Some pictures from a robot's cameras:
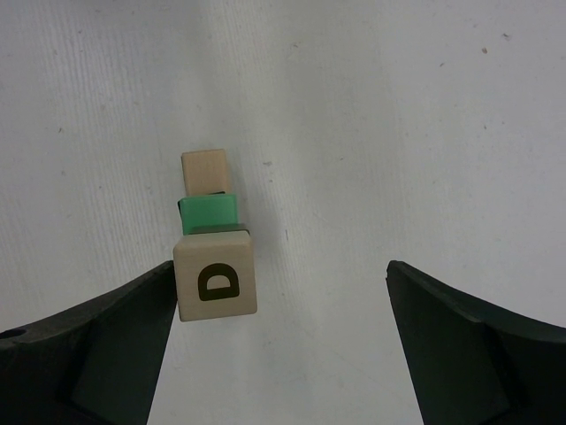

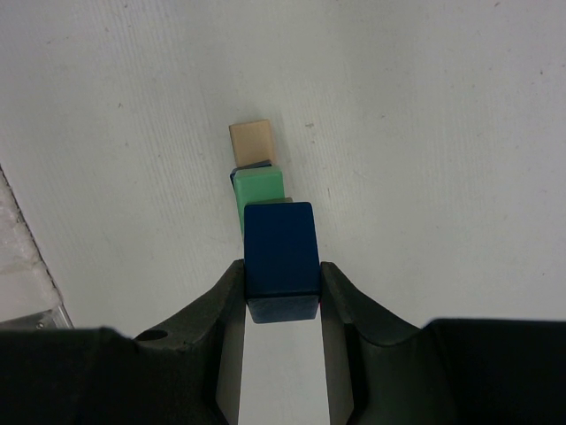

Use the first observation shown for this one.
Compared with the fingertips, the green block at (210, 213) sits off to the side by 4.2 centimetres to the left.
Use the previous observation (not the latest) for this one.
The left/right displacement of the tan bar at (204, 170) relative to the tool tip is 5.7 centimetres to the left.
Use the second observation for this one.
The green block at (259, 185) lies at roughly 21.0 centimetres from the camera.
